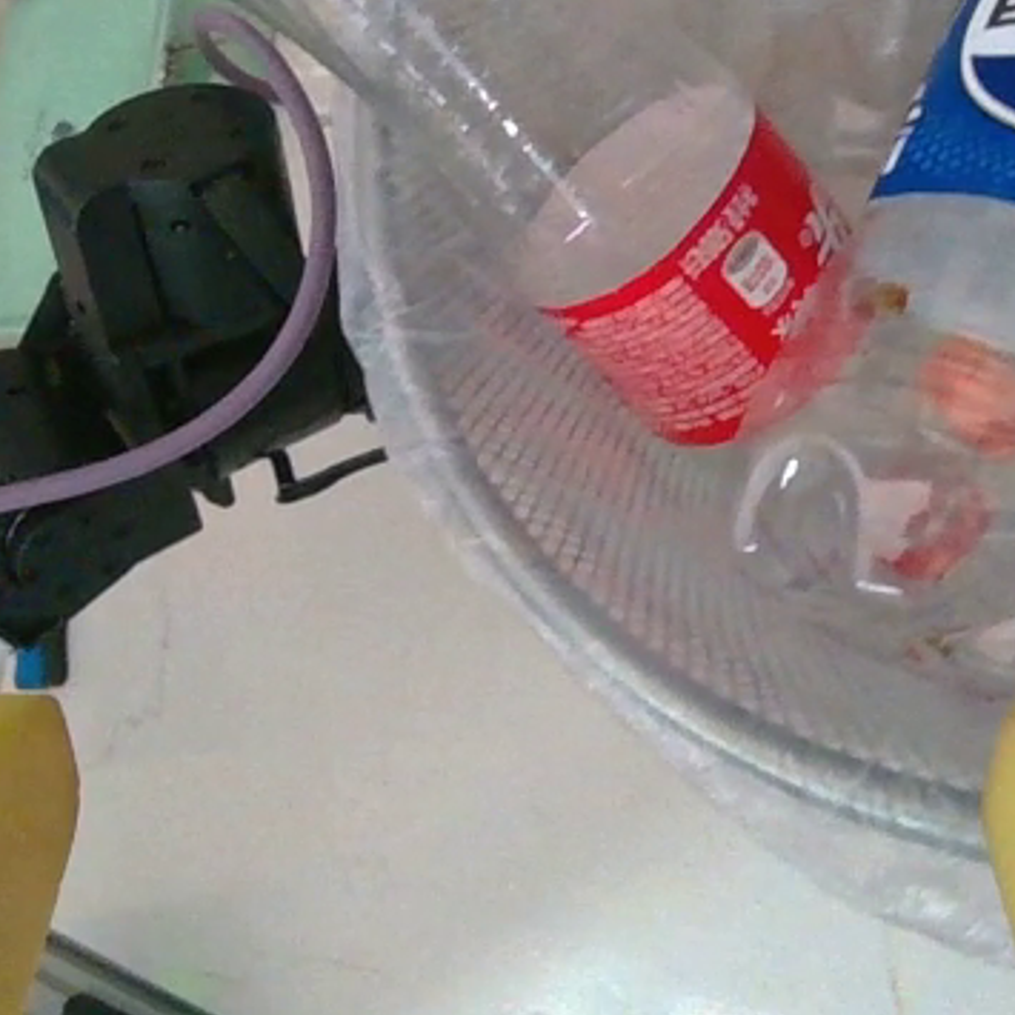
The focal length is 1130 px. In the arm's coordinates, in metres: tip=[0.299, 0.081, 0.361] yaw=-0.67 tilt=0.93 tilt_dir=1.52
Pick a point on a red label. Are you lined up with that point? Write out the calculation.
Red label: pixel (687, 335)
Spot straight below the gripper: (916, 704)
Error right in the image ≈ -0.040 m
Error up in the image ≈ 0.063 m
Image right, in the arm's axes = (cos(yaw), sin(yaw)) = (cos(-0.67), sin(-0.67)) = (0.784, -0.621)
Image up, in the arm's axes = (-sin(yaw), cos(yaw)) = (0.621, 0.784)
Move = error right × image right + error up × image up = -0.040 × (0.784, -0.621) + 0.063 × (0.621, 0.784) = (0.008, 0.074) m
New position = tip + move = (0.299, 0.081) + (0.008, 0.074) = (0.307, 0.155) m
Length of the move = √(0.008² + 0.074²) = 0.074 m
Lined up (within 0.02 m)? 0.074 ≥ 0.02, so no
